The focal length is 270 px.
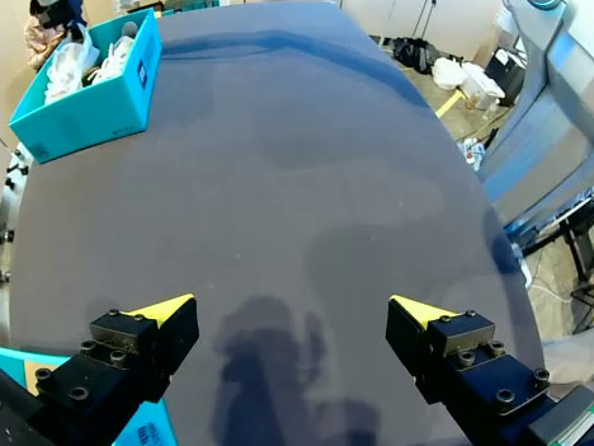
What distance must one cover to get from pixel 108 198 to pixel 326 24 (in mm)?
812

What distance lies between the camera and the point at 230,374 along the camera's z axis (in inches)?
11.67

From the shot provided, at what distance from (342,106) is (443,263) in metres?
0.37

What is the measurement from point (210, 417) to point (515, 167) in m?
0.91

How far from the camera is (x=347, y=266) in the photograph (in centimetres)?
37.3

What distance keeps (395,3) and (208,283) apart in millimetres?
2516

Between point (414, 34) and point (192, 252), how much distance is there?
268.9 cm

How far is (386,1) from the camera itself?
162.1 cm

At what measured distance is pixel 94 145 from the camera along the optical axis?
1.379 ft

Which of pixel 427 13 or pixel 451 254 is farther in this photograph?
pixel 427 13

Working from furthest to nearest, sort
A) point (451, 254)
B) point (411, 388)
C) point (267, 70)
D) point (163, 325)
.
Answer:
point (267, 70) → point (451, 254) → point (411, 388) → point (163, 325)

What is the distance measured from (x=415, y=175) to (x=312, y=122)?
0.22 meters

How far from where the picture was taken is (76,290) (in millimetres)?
306

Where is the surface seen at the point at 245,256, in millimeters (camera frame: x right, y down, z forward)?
(-71, 46, 366)

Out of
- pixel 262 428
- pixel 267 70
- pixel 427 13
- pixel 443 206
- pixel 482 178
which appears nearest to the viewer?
pixel 262 428

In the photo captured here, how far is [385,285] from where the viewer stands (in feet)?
1.20

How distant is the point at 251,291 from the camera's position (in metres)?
0.35

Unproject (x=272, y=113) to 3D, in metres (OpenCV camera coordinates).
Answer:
(-0.048, -0.210, 0.487)

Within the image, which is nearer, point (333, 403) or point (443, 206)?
point (333, 403)

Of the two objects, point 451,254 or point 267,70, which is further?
point 267,70

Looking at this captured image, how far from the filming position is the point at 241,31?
25.20 inches

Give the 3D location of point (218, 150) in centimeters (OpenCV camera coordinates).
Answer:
(-13.5, -12.3, 43.8)

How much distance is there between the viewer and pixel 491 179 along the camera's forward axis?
0.69 meters
